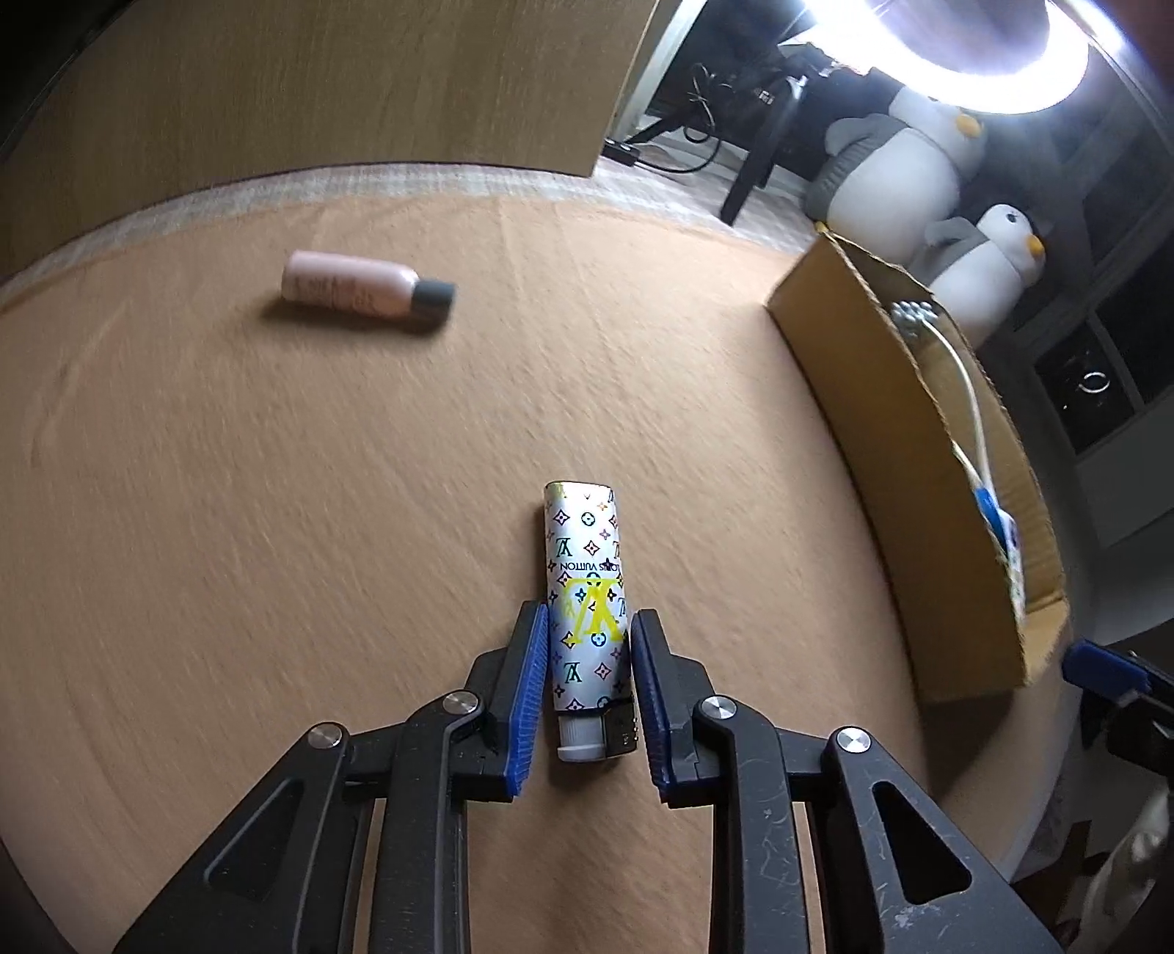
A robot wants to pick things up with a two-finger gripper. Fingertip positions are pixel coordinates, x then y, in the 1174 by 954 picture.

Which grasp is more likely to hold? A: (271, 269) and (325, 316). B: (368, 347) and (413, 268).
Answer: B

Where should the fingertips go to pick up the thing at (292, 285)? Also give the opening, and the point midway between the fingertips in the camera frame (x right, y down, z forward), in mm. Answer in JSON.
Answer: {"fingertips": [[271, 291], [471, 318]], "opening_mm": 89, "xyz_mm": [-88, -78, 149]}

